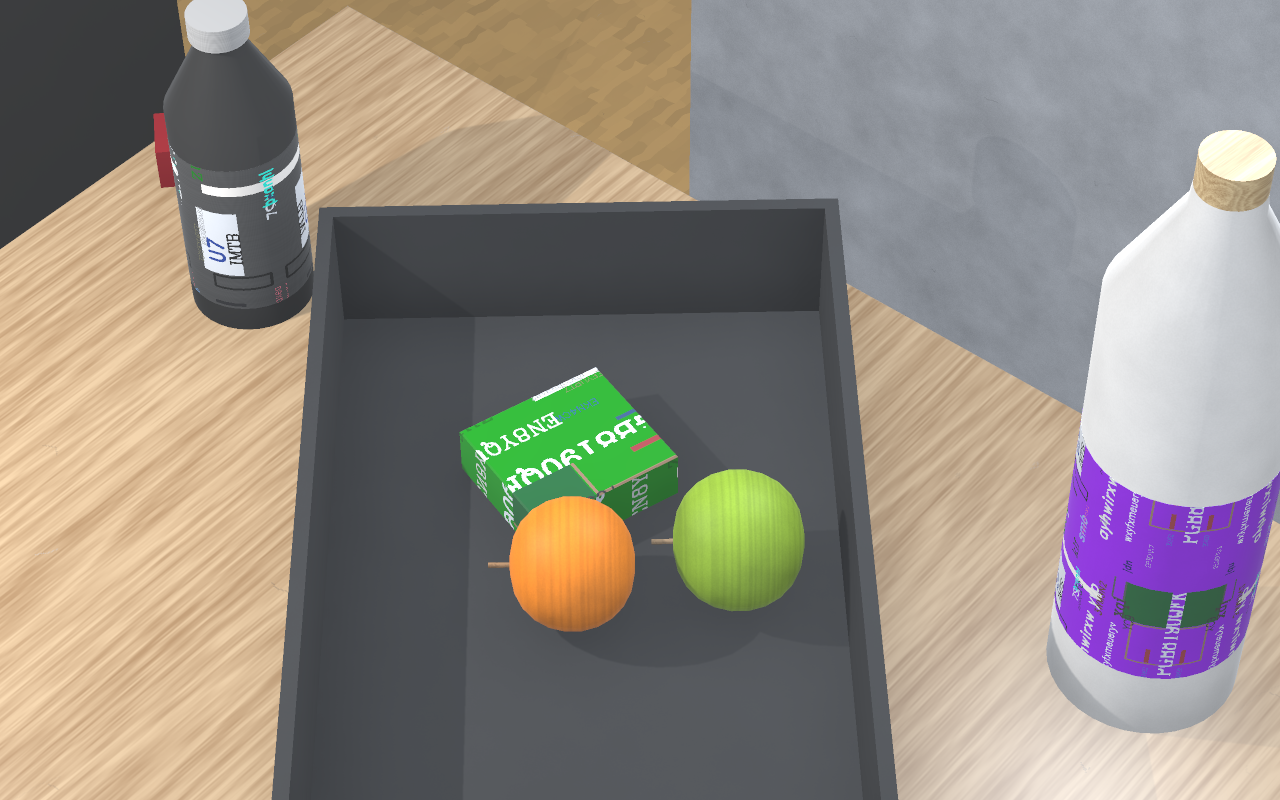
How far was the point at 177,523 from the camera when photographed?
1419 millimetres

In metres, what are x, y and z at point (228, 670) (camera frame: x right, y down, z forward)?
(-0.191, 0.125, 1.356)

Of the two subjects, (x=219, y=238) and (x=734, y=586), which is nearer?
(x=734, y=586)

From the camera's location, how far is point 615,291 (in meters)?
1.50

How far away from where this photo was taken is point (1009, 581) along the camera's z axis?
4.564 ft

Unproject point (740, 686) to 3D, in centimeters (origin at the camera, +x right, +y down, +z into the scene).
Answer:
(4.6, 13.2, 134.4)

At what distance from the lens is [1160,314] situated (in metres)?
1.16

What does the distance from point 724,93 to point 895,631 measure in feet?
2.50

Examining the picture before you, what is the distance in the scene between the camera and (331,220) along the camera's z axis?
1457mm

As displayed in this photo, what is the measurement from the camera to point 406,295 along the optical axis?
4.919 ft

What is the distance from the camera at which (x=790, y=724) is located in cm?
132.9

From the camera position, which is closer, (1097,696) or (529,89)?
(1097,696)

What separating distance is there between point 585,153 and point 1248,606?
1.597ft

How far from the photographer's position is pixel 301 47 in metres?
1.67

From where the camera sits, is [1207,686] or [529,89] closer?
[1207,686]

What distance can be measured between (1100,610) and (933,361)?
24.2 cm

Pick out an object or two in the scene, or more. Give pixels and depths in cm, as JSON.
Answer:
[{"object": "bottle", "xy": [1175, 455], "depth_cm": 119.6}]

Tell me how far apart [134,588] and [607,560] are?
0.23 metres
